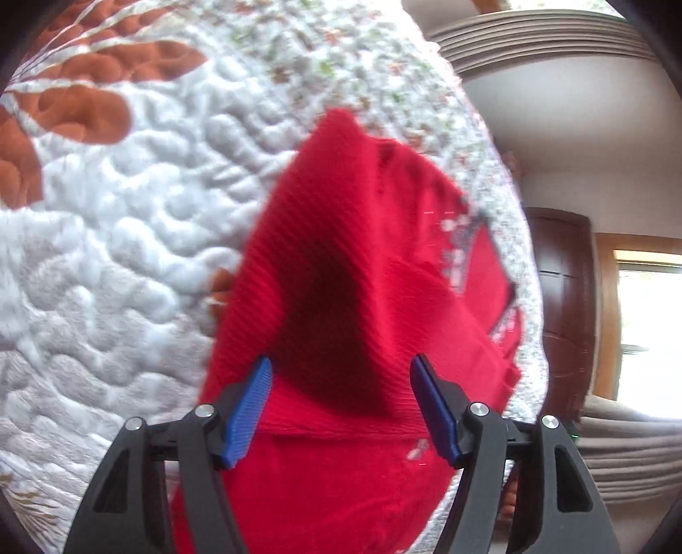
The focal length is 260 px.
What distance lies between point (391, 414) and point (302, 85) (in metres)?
0.222

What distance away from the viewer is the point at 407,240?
7.02 inches

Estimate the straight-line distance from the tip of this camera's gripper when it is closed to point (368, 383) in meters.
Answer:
0.032

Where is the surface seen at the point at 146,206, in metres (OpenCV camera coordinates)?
(-0.083, -0.036, 0.085)

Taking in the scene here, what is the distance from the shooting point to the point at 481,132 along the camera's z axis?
0.217 metres

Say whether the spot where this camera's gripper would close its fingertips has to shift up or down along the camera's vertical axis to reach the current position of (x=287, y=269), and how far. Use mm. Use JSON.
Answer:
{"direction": "up", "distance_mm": 44}

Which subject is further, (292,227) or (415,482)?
(415,482)

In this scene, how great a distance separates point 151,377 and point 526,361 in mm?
653

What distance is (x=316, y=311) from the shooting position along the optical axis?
5.24 inches

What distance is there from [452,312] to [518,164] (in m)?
2.073

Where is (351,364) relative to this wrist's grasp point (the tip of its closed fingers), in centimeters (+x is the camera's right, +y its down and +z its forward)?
(0.6, 0.7, 1.2)

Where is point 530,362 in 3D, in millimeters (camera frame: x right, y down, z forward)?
(504, 194, 537)

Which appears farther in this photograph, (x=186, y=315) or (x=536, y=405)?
(x=536, y=405)

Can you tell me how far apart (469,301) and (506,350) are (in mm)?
178

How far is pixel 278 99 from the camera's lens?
0.373 ft

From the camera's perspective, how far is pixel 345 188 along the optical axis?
0.121 metres

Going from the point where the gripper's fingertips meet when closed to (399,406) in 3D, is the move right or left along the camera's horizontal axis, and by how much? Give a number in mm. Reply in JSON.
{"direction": "right", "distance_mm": 41}

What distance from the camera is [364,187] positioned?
0.413 feet

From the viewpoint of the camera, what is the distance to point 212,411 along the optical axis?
2.82 inches

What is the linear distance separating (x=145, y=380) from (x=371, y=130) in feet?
0.638

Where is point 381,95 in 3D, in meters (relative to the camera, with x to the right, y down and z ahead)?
(0.029, -0.140, 0.148)

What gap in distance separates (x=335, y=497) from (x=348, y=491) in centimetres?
1.5

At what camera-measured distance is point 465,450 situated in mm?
61

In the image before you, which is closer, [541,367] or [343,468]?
[343,468]

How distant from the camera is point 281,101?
0.115 meters

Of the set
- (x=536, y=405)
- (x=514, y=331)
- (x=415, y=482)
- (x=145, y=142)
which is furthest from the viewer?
(x=536, y=405)

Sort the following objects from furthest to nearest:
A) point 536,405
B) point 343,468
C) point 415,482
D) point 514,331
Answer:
point 536,405 → point 514,331 → point 415,482 → point 343,468
